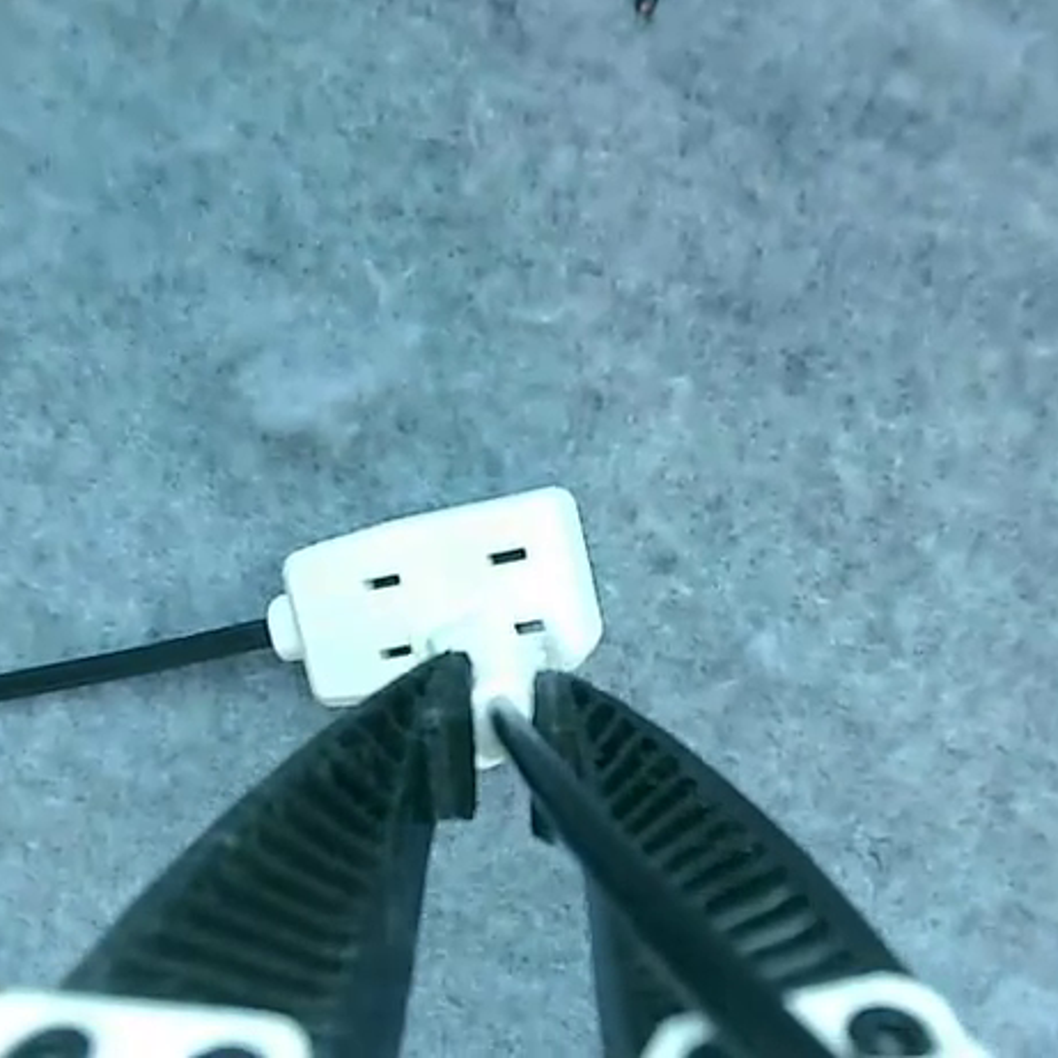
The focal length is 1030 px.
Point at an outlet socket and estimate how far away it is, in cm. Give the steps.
Pixel: (437, 584)
Edges: (272, 632), (592, 572)
Apparent span = sqrt((592 - 272)**2 + (632 - 572)**2) = 326 px
Actual span ~ 5.8 cm
Depth = focal length * actual span / apparent span = 1030 * 5.8 / 326 = 18.3 cm
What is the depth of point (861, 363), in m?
0.174
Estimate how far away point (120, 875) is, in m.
0.203
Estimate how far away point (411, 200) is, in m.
0.181
